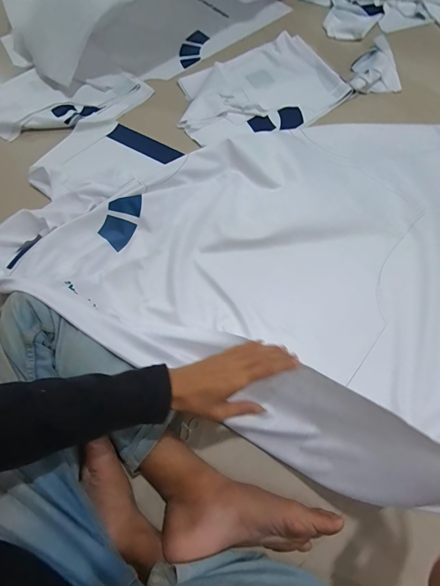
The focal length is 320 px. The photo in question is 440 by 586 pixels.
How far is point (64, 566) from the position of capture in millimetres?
362

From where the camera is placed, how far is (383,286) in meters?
0.595

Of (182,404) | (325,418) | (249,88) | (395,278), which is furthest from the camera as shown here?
(249,88)

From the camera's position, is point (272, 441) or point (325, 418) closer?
point (325, 418)

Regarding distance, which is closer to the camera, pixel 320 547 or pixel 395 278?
pixel 320 547

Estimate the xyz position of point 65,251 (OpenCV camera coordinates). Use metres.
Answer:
(-0.292, -0.079, 0.603)

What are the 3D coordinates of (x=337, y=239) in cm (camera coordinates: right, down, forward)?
(23.4, -10.7, 63.2)

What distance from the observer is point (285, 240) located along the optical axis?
629 mm

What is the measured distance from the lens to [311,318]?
587 mm

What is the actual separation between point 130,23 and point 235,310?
0.827m

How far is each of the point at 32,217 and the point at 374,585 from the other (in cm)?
80.9

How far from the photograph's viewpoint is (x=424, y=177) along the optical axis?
2.276 ft

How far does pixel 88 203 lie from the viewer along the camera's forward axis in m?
0.653

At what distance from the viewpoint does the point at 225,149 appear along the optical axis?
0.682 meters

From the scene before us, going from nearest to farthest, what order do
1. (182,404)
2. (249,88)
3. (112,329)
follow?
(182,404) → (112,329) → (249,88)

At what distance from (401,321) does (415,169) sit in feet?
1.205

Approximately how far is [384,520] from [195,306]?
1.406ft

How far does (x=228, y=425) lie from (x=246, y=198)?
43.5 cm

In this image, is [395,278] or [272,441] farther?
[395,278]

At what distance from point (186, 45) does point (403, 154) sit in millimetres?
664

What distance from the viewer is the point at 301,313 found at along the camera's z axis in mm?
591

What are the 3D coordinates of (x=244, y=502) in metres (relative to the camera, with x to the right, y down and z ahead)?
(0.032, 0.278, 0.422)

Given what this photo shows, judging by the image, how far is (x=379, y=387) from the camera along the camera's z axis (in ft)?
1.701
